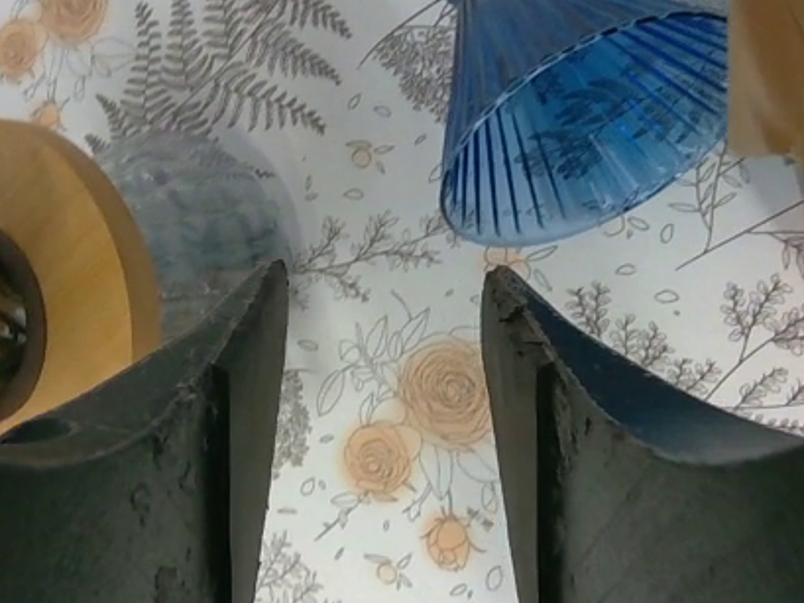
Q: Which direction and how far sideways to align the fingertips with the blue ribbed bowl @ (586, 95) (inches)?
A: 2.7 in to the right
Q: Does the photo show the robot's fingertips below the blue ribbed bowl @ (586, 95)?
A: yes
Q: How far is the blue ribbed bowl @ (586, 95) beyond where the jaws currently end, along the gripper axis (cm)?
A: roughly 10.8 cm
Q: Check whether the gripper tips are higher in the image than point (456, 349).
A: yes
